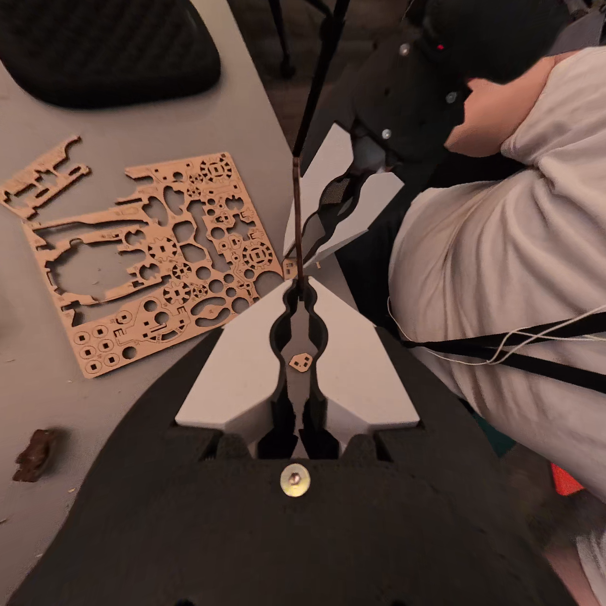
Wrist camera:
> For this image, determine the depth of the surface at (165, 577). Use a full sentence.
Seen from the camera, the surface at (165, 577) lies at a depth of 39 mm.
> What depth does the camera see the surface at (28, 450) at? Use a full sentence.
The surface at (28, 450) sits 169 mm from the camera.
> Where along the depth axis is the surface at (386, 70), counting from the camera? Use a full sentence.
The depth of the surface at (386, 70) is 157 mm.
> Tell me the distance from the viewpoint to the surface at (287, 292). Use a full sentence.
The distance from the camera to the surface at (287, 292) is 119 mm.
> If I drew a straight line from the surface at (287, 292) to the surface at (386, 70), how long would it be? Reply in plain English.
Straight-line distance, the surface at (287, 292) to the surface at (386, 70): 155 mm.
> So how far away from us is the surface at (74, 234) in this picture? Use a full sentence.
The camera is separated from the surface at (74, 234) by 213 mm.
